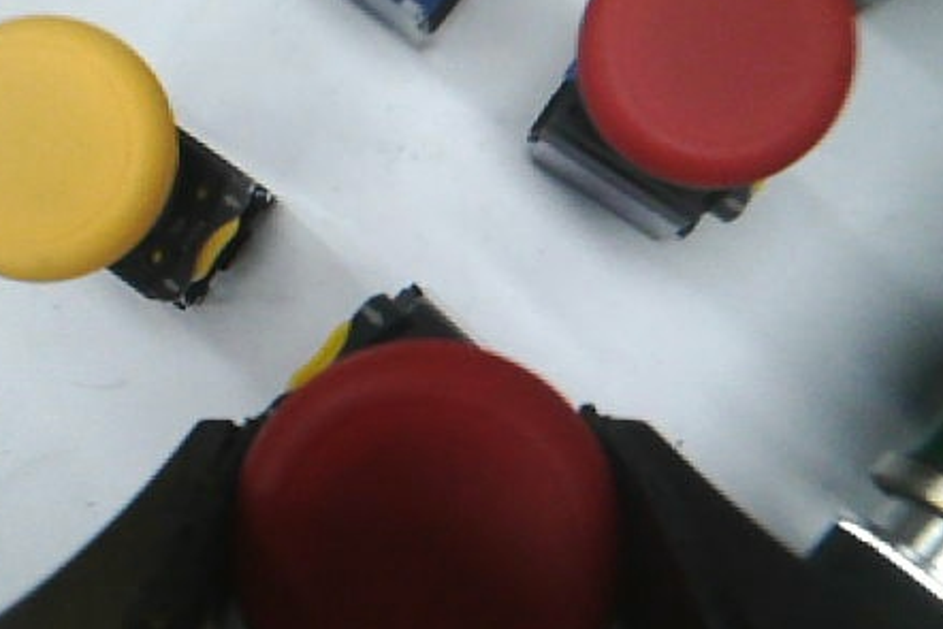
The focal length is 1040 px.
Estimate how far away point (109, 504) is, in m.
0.221
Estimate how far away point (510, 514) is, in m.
0.100
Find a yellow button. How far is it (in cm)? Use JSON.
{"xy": [43, 146], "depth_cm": 14.9}
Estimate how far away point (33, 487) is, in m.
0.221
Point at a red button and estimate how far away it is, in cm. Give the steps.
Position in the image: (427, 525)
Edge pixels: (237, 545), (617, 545)
Apparent size = 617 − 237 = 380 px
True size ≈ 3.7 cm
Distance = focal length × true size ÷ apparent size = 1040 × 3.7 ÷ 380 = 10.1 cm
